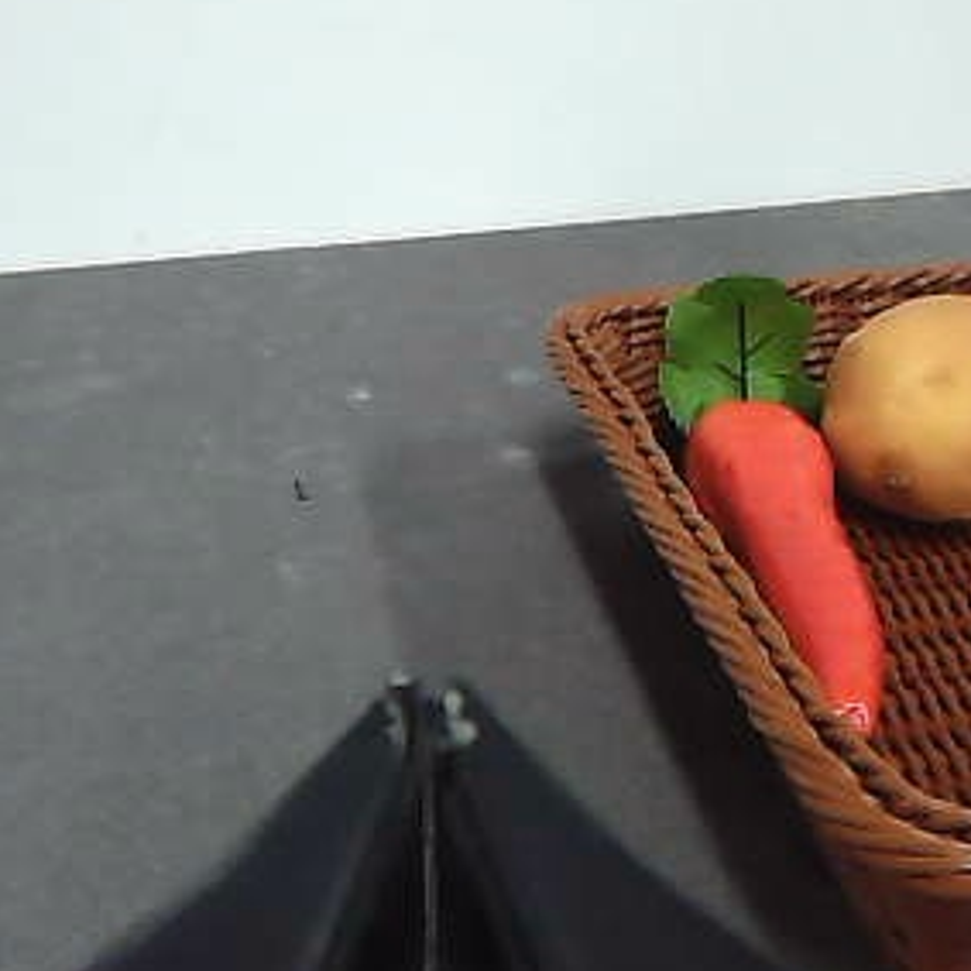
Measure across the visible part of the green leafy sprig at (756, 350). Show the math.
Physical size ≈ 4.6 cm
Opposite edges: (659, 362), (809, 344)
Size in pixels = √((809 - 659)² + (362 - 344)²) = 151 px
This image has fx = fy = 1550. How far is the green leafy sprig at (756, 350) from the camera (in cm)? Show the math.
Distance = focal length × physical size / size in pixels = 1550 × 4.6 / 151 = 47.2 cm
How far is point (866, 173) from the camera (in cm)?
82.4
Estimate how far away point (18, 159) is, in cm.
75.3
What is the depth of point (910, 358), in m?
0.45
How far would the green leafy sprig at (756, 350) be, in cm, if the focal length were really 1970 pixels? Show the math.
Distance = focal length × physical size / size in pixels = 1970 × 4.6 / 151 = 60.0 cm
